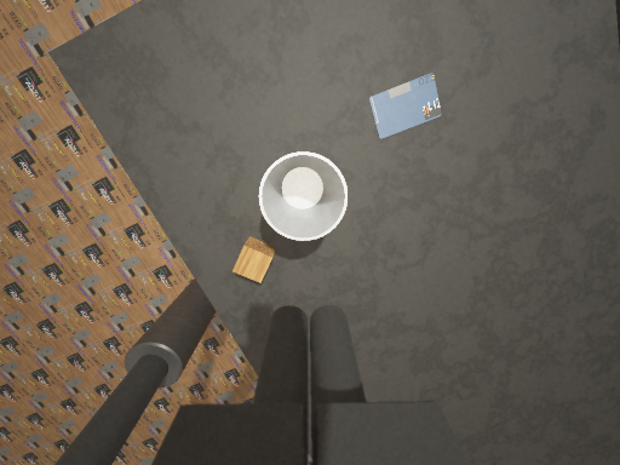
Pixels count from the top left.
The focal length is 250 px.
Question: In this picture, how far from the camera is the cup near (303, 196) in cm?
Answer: 35.1

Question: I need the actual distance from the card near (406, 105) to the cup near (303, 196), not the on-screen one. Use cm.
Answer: 17.9

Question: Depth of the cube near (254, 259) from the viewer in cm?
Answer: 33.4

